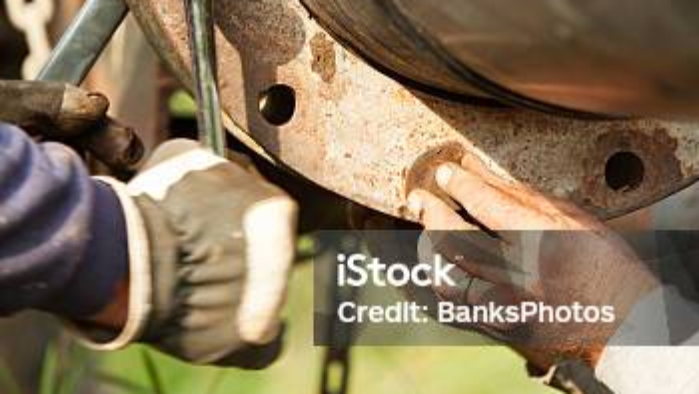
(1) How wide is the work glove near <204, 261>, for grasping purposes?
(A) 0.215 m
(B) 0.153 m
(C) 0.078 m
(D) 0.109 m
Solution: D
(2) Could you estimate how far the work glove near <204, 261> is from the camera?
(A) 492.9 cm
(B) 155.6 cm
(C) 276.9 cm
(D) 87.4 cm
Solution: B
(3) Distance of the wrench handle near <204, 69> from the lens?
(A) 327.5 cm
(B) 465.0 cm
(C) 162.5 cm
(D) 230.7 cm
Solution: C
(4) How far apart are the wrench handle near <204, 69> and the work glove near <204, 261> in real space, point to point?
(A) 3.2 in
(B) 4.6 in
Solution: B
